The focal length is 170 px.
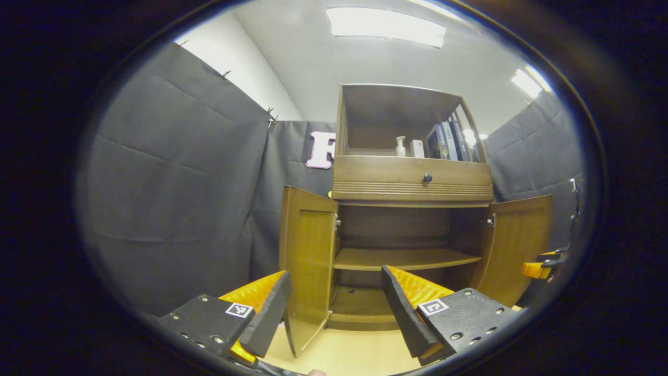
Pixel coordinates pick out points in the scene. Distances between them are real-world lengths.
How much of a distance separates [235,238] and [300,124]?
1.127 m

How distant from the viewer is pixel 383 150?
2.838 feet

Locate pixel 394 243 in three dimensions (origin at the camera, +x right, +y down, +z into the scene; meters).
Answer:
(0.315, 0.303, 0.772)

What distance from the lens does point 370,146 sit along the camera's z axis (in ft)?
2.922

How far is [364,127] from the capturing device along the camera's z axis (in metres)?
0.922

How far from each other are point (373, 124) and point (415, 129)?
253 mm

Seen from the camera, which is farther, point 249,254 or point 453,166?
point 249,254

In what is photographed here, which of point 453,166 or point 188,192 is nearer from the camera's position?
point 453,166

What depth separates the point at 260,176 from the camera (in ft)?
3.865

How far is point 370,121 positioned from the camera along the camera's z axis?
90.1cm

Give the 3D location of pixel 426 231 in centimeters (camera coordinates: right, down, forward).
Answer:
(48.7, 23.7, 74.3)

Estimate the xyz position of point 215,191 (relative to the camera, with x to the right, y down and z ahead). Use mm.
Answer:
(-671, 1, 793)

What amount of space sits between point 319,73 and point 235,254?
7.774 ft

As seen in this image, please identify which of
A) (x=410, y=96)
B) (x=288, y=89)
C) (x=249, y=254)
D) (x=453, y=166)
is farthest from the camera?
(x=288, y=89)

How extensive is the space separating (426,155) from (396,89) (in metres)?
0.435

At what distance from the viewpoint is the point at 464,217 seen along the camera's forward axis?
597 millimetres

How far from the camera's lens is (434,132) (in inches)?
26.37

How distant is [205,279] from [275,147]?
1.186 meters

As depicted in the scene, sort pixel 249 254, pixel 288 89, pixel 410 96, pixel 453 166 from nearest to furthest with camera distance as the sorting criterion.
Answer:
pixel 453 166 < pixel 410 96 < pixel 249 254 < pixel 288 89

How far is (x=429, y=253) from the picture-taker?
589 mm

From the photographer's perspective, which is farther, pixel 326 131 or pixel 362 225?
pixel 326 131

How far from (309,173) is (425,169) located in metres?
0.851

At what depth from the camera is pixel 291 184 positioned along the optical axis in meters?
1.167
